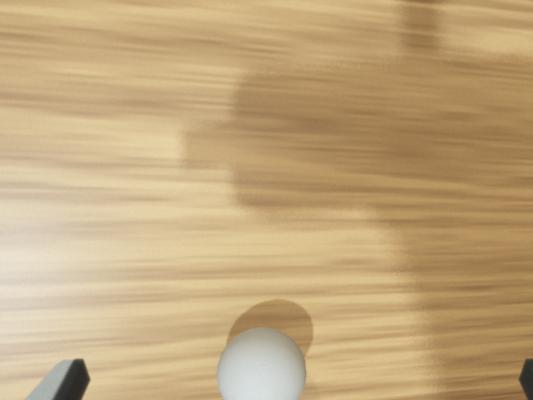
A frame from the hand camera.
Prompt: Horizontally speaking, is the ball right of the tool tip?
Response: No.

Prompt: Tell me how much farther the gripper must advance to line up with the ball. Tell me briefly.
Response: 2.9 in from the fingertips.

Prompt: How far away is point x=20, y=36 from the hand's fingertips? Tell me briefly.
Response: It measures 6.8 in.

